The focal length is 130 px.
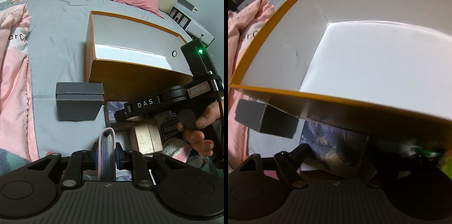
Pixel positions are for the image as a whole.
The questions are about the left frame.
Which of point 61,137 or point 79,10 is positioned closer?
point 61,137

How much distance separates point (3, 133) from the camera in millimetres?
151

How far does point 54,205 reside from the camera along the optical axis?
4.1cm

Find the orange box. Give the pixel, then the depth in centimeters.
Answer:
(138,72), 19.6 centimeters

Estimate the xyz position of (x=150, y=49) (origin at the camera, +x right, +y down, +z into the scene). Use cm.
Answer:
(13.7, -21.9, 40.1)

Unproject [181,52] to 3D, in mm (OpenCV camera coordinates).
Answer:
(230, -198, 346)

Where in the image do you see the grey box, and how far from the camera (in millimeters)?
(79, 101), 184 millimeters

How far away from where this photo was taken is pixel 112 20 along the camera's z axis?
281mm

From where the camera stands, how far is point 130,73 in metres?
0.195

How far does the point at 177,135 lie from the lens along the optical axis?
0.213 metres

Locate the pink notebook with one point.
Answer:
(107, 146)

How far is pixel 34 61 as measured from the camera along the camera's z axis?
0.276 meters

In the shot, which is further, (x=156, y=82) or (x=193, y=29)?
(x=193, y=29)

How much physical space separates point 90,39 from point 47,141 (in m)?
0.214

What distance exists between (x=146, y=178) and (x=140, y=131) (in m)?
0.153

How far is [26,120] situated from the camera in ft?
0.646

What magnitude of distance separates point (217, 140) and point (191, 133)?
45 millimetres

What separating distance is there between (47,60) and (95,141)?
0.242 metres

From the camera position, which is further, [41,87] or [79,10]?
[79,10]

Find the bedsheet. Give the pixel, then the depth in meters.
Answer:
(59, 43), 0.330 meters

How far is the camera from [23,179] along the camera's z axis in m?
0.051
